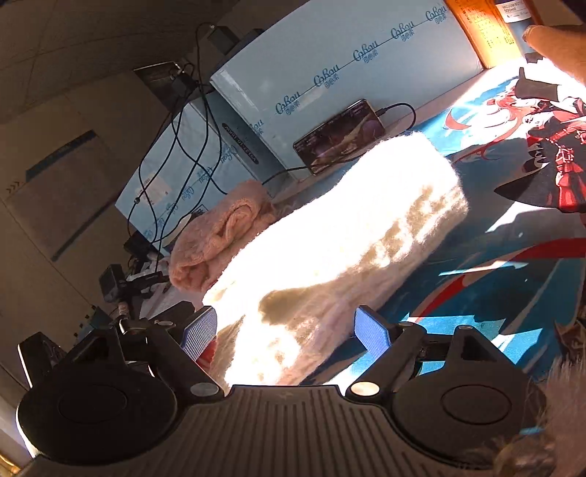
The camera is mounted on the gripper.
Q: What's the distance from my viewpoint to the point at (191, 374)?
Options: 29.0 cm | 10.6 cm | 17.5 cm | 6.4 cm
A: 6.4 cm
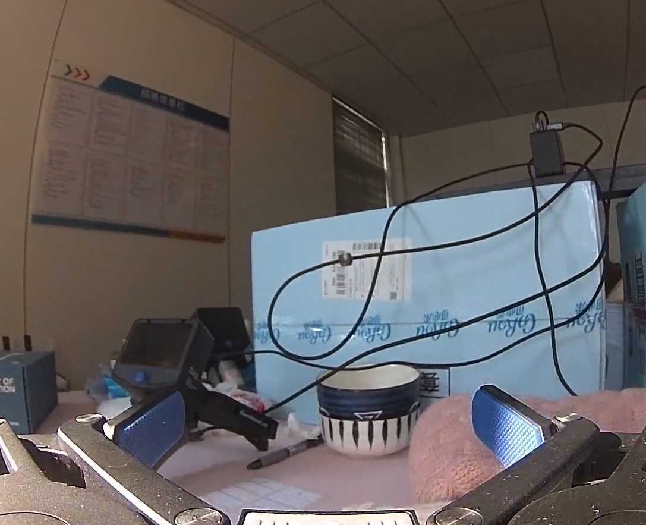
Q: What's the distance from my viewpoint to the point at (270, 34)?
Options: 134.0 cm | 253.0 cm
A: 253.0 cm
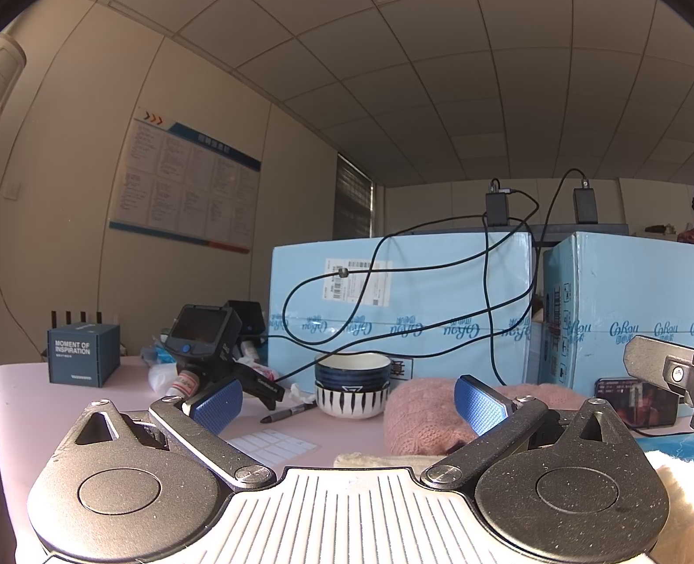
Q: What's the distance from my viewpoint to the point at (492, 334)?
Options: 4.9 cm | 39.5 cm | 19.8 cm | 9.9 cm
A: 39.5 cm
